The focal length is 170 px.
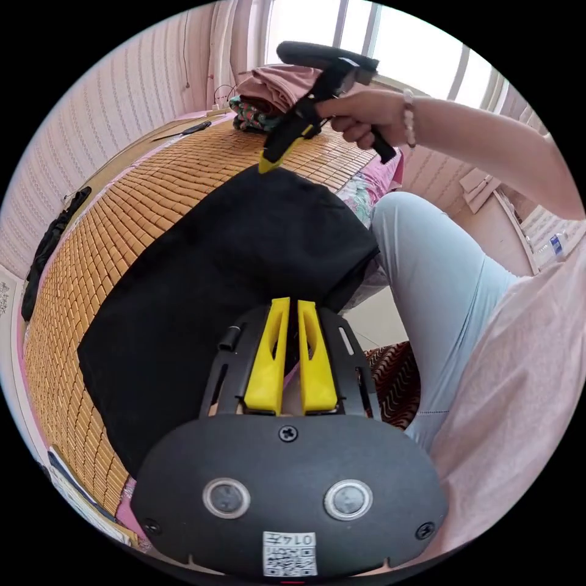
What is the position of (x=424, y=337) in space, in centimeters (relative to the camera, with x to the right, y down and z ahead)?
(19.0, 5.6, 20.6)

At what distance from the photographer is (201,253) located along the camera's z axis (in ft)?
0.78

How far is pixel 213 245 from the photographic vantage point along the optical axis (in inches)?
9.52

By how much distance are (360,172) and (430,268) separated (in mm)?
371

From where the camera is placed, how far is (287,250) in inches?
9.75

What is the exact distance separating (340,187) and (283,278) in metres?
0.29

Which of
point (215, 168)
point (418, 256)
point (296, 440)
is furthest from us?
point (215, 168)

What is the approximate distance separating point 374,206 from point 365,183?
0.08m

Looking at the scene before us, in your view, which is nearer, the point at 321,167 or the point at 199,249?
the point at 199,249

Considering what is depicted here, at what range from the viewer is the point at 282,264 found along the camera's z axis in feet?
0.78

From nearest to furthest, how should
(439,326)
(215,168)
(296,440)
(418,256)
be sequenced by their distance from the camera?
(296,440) < (439,326) < (418,256) < (215,168)

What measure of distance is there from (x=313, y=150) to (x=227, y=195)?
1.261 ft

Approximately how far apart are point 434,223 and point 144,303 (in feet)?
1.62

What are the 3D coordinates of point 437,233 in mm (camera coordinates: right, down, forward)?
(245, -111, 219)

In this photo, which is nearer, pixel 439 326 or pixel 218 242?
pixel 439 326

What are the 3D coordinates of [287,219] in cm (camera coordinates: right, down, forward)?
(-1.1, -13.1, 26.7)

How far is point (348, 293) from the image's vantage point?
25.9cm

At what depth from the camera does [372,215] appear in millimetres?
360

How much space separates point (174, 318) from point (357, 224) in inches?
13.11

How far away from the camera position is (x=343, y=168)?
39.4cm

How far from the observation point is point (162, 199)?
0.32m

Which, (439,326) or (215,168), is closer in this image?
(439,326)

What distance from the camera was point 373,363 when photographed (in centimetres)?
44.9
